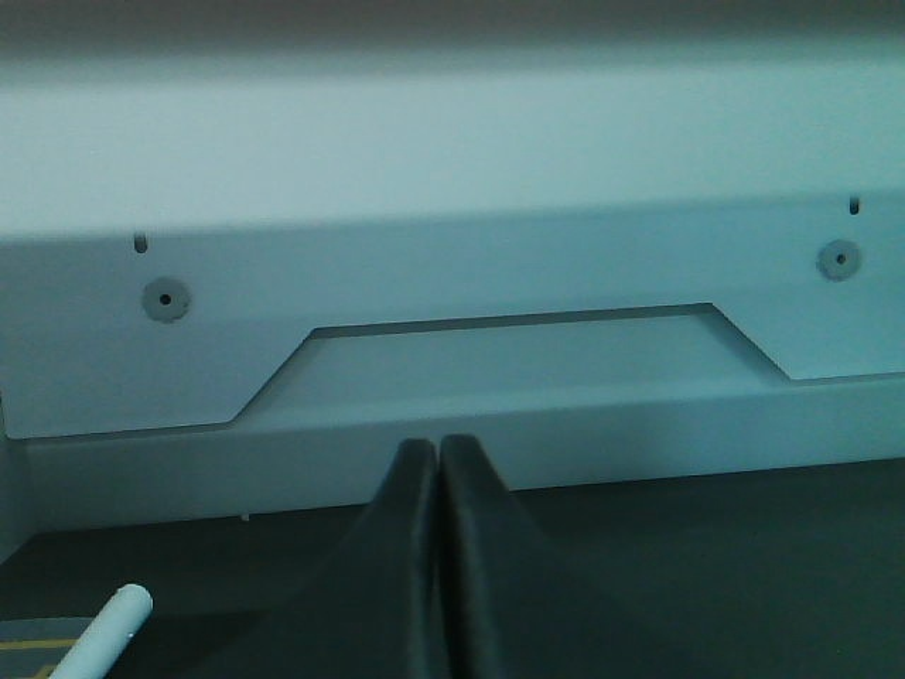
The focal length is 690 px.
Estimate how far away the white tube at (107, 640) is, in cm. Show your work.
Physical size: about 3.2 cm
Endpoints: (89, 626), (120, 651)
Size in the image = sqrt((120 - 89)^2 + (651 - 626)^2) = 40 px
Depth = focal length * physical size / size in the image = 690 * 3.2 / 40 = 55.2 cm
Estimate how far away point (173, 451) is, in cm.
87.0
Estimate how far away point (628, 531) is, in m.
0.786
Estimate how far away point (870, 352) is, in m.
0.915
